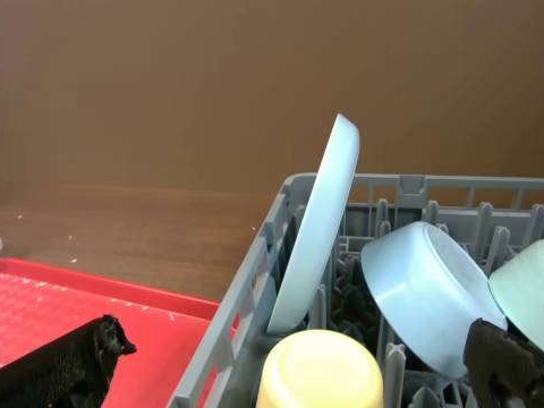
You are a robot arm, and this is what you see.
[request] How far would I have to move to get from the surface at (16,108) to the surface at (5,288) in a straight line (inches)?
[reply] 17.6 in.
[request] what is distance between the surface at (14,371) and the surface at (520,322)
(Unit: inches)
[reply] 11.2 in.
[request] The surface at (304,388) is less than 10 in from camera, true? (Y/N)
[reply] Y.
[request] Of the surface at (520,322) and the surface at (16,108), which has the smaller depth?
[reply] The surface at (520,322).
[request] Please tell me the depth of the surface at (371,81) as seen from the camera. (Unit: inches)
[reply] 21.4 in.
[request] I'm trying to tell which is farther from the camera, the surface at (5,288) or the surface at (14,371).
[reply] The surface at (5,288).
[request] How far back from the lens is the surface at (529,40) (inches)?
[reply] 18.4 in.
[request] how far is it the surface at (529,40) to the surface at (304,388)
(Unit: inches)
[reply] 21.3 in.
